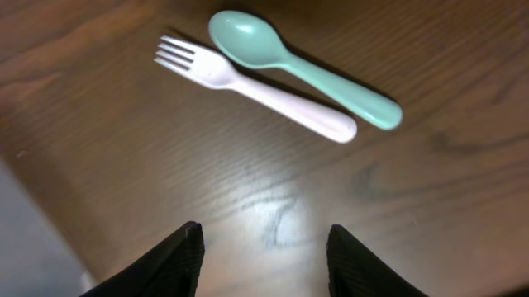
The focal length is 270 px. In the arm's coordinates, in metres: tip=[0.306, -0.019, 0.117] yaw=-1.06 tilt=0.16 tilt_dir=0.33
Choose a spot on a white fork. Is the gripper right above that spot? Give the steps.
White fork: pixel (193, 61)
Going straight down, the gripper lands at: (258, 146)
Offset right in the image ≈ -0.049 m
Offset up in the image ≈ 0.066 m
Image right, in the arm's axes = (cos(yaw), sin(yaw)) = (cos(-1.06), sin(-1.06)) = (0.489, -0.872)
Image up, in the arm's axes = (-sin(yaw), cos(yaw)) = (0.872, 0.489)
Move = offset right * image right + offset up * image up = -0.049 * (0.489, -0.872) + 0.066 * (0.872, 0.489) = (0.034, 0.075) m
New position = tip + move = (0.306, -0.019) + (0.034, 0.075) = (0.340, 0.056) m
Distance to move = sqrt(0.034^2 + 0.075^2) = 0.082 m
Lined up (within 0.02 m)? 0.082 >= 0.02, so no
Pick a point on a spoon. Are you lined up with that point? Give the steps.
Spoon: pixel (245, 36)
Going straight down, the gripper lands at: (258, 146)
Offset right in the image ≈ -0.010 m
Offset up in the image ≈ 0.084 m
Image right, in the arm's axes = (cos(yaw), sin(yaw)) = (cos(-1.06), sin(-1.06)) = (0.489, -0.872)
Image up, in the arm's axes = (-sin(yaw), cos(yaw)) = (0.872, 0.489)
Move = offset right * image right + offset up * image up = -0.010 * (0.489, -0.872) + 0.084 * (0.872, 0.489) = (0.068, 0.050) m
New position = tip + move = (0.306, -0.019) + (0.068, 0.050) = (0.374, 0.031) m
Distance to move = sqrt(0.068^2 + 0.050^2) = 0.084 m
Lined up (within 0.02 m)? 0.084 >= 0.02, so no
